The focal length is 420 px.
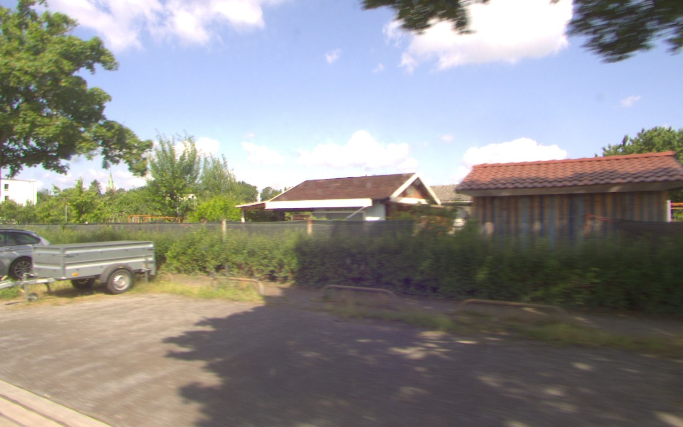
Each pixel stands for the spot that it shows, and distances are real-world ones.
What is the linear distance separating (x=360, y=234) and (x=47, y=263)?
6810 mm

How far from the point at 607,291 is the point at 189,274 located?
34.5 feet

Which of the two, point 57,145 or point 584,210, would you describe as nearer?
point 584,210

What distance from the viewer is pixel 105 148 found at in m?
10.7

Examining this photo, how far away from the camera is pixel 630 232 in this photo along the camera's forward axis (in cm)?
764

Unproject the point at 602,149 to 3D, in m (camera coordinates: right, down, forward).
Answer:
(26.50, -6.22, 42.97)

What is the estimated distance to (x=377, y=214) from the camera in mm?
12497

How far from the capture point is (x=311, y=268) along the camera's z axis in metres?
10.2

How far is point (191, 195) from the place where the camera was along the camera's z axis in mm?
19347

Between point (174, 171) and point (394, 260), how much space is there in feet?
41.8

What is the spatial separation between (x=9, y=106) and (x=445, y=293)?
413 inches

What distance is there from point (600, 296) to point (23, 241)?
14.3 m

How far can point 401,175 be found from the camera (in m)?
14.1

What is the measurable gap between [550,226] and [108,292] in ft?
33.7

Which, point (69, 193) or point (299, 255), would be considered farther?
point (69, 193)

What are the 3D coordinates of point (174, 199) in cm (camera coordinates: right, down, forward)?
(-766, -60, 1898)

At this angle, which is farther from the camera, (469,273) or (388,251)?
(388,251)

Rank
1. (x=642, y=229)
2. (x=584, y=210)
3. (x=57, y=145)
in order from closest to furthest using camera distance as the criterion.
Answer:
(x=642, y=229)
(x=584, y=210)
(x=57, y=145)

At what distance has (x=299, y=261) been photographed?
10315 millimetres

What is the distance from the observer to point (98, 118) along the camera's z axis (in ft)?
32.7

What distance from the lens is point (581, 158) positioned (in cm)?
1143

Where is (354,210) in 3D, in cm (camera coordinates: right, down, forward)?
(38, -9, 1286)

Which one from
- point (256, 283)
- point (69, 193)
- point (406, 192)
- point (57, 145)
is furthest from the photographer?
point (69, 193)
